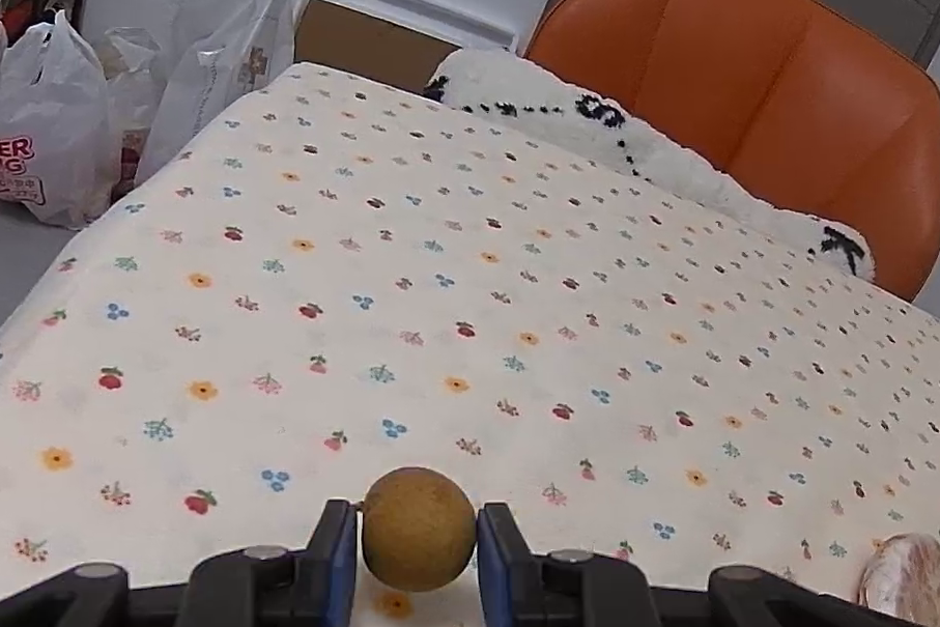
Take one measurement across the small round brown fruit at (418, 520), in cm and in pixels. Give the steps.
Actual size ≈ 2.5 cm
Opposite edges: (418, 467), (418, 591)
Apparent size = 591 - 467 = 124 px
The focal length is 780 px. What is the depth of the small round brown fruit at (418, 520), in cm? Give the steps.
Depth = focal length × actual size / apparent size = 780 × 2.5 / 124 = 15.7 cm
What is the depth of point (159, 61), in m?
1.417
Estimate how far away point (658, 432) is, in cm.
26.6
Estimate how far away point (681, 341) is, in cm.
32.4
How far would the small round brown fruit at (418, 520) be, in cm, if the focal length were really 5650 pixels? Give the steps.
Depth = focal length × actual size / apparent size = 5650 × 2.5 / 124 = 113.9 cm
